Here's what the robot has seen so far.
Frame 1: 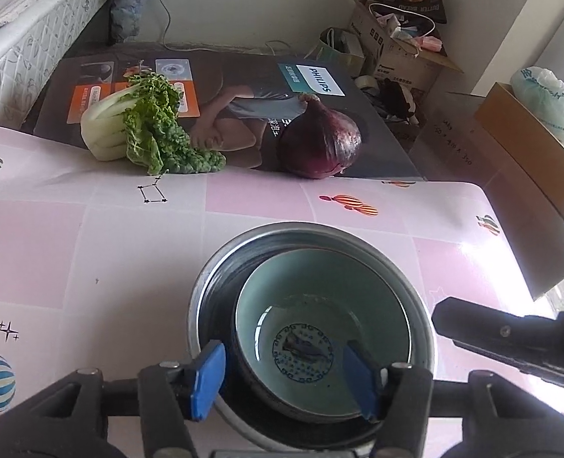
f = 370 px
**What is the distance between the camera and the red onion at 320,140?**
The red onion at 320,140 is at a depth of 410 millimeters.

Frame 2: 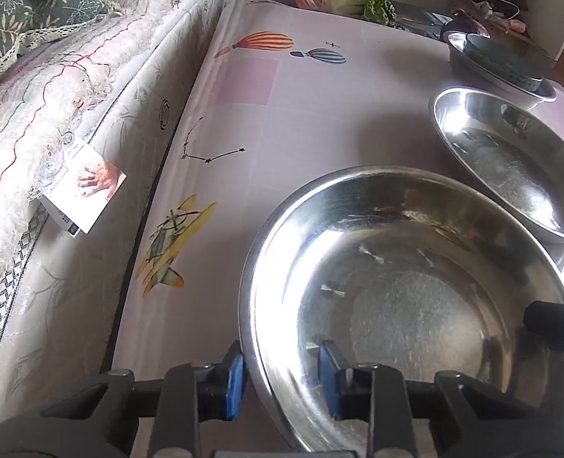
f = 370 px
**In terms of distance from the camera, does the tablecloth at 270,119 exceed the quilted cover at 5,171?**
Yes

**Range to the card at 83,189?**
The range from the camera to the card at 83,189 is 228 millimeters.

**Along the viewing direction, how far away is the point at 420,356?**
The picture puts the point at 420,356 at a depth of 165 millimeters.

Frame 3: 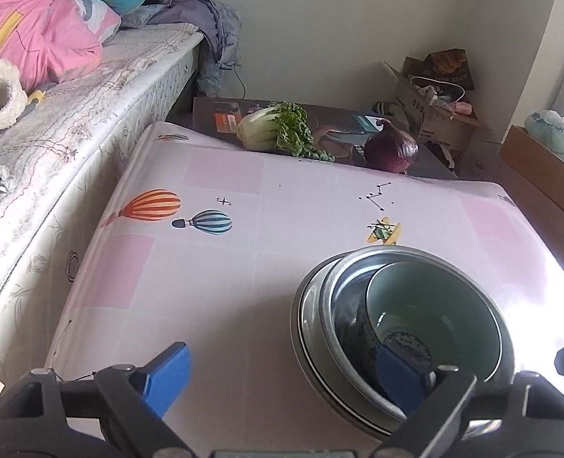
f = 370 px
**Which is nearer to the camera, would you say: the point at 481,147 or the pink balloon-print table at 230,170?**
Of the point at 481,147 and the pink balloon-print table at 230,170, the lower depth value goes to the pink balloon-print table at 230,170.

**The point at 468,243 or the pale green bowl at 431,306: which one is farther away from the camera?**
Seen from the camera, of the point at 468,243 and the pale green bowl at 431,306 the further one is the point at 468,243.

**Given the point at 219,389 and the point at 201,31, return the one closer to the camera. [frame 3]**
Of the point at 219,389 and the point at 201,31, the camera is closer to the point at 219,389.

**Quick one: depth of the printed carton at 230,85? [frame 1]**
The picture puts the printed carton at 230,85 at a depth of 565 millimeters.

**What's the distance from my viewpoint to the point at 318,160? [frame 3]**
From the lens, the point at 318,160 is about 567 millimeters away.

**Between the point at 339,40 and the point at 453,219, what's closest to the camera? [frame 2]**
Of the point at 339,40 and the point at 453,219, the one in front from the camera's view is the point at 453,219.

